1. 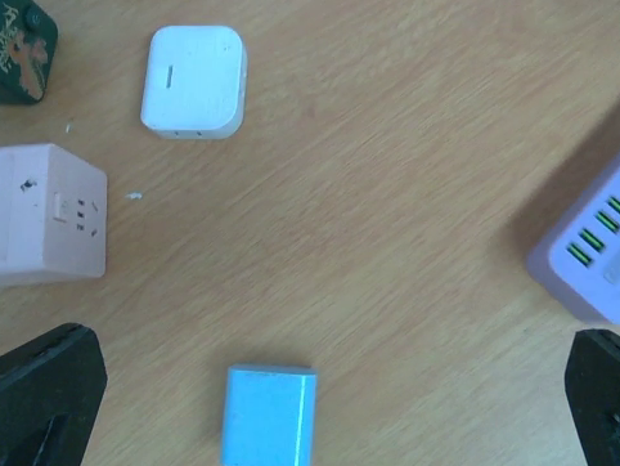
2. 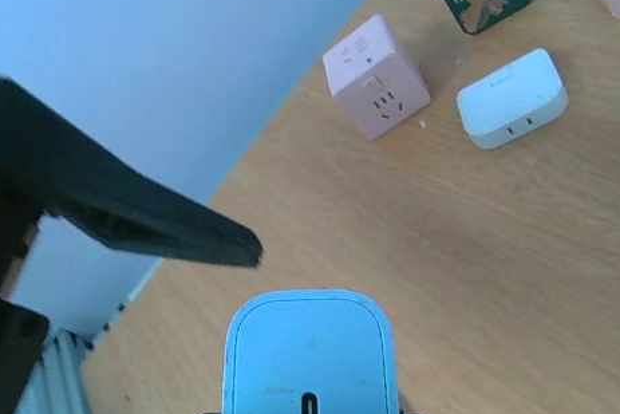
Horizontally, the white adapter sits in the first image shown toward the left.
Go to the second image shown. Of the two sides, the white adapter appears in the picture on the right.
